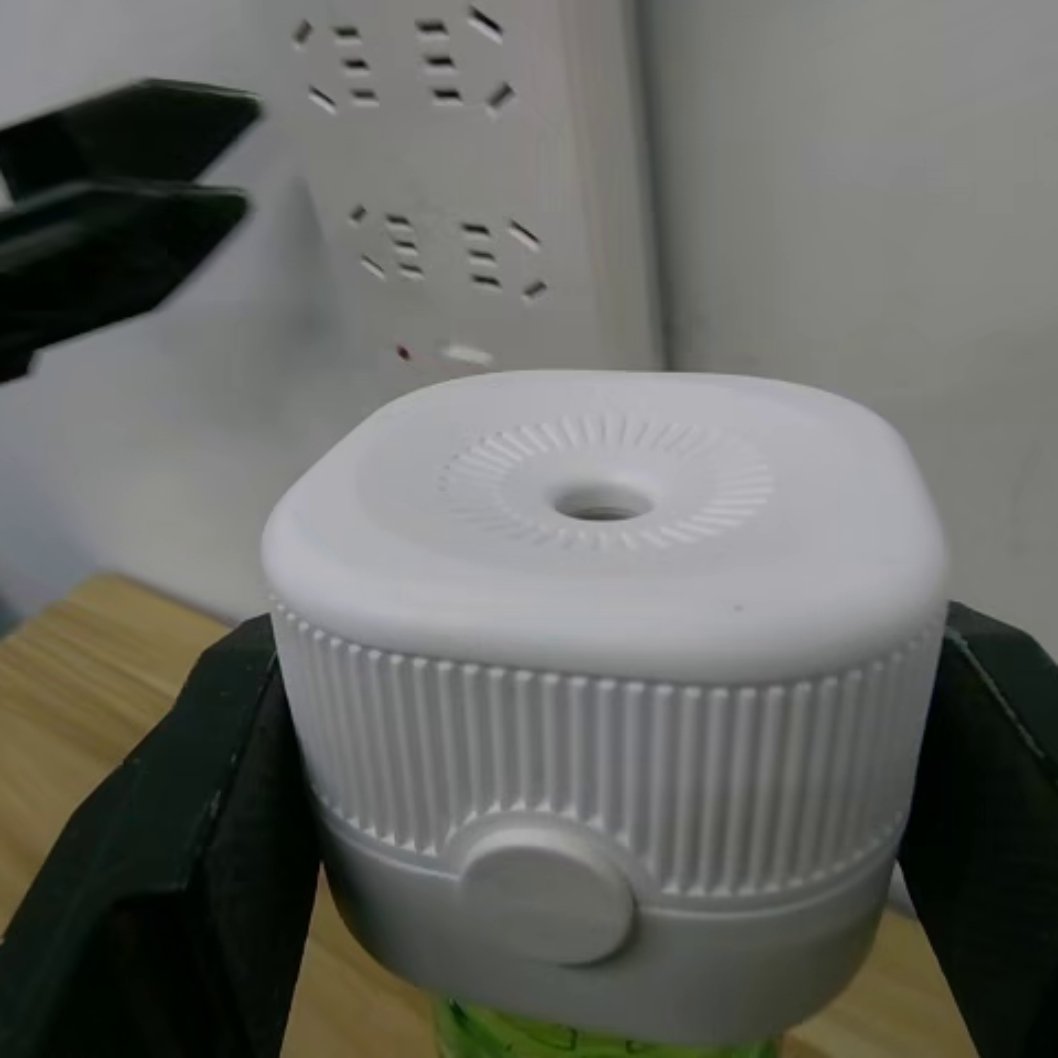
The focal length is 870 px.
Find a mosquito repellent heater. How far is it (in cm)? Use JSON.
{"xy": [607, 684], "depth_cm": 5.7}
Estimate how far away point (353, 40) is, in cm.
18.2
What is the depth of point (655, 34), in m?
0.189
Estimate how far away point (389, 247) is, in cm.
21.5
